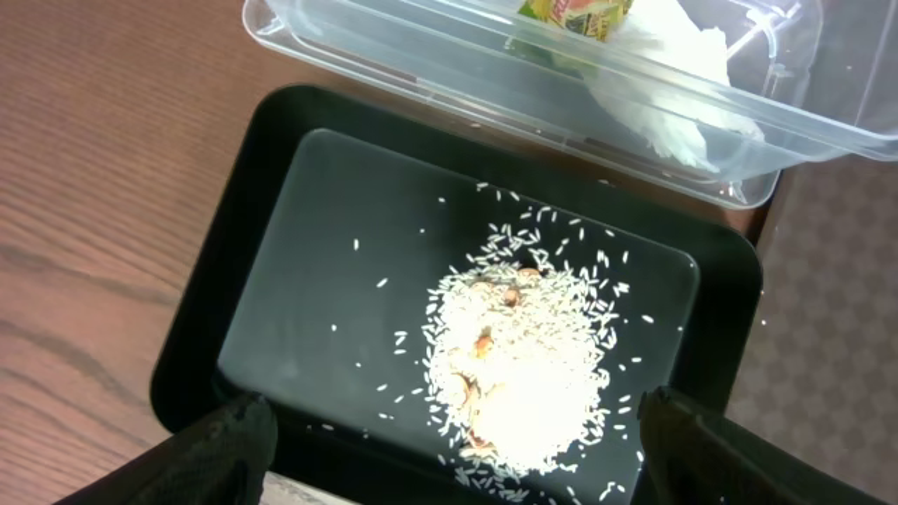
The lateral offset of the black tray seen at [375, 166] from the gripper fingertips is 4.5 centimeters left.
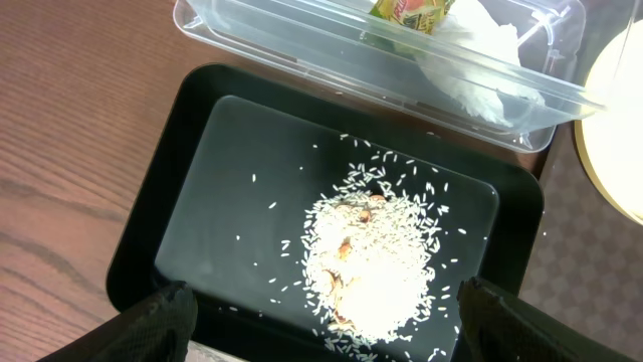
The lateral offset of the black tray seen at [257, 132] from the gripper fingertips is 5.4 centimeters left.
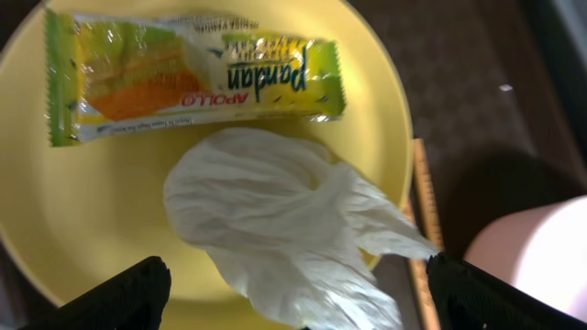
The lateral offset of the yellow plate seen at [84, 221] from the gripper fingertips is 9.3 centimeters left.
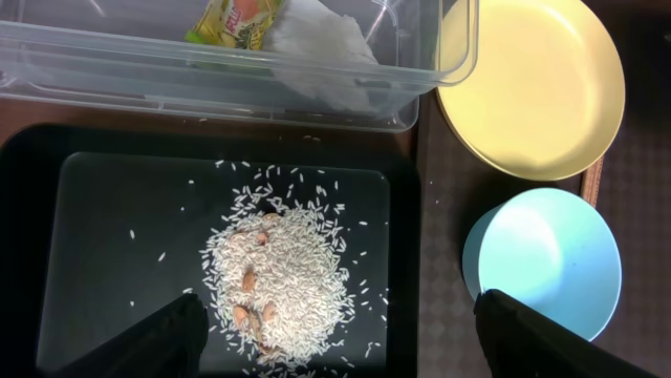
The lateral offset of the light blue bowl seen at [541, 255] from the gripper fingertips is 17.8 centimeters right.
